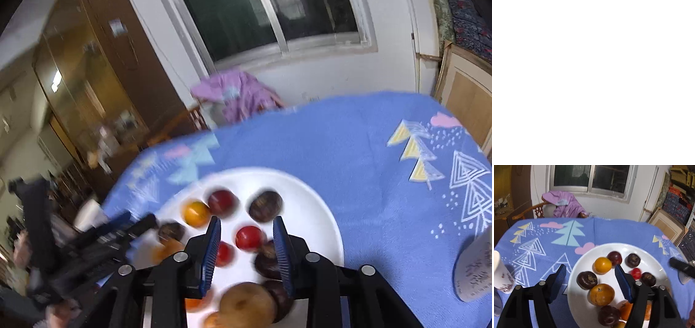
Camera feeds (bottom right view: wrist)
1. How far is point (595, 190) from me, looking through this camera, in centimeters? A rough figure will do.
around 106 cm
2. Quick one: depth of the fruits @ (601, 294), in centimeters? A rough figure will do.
around 13 cm
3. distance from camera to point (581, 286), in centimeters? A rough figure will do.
around 15 cm
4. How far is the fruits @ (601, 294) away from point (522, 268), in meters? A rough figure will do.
around 0.20 m
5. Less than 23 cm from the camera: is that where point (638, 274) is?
yes
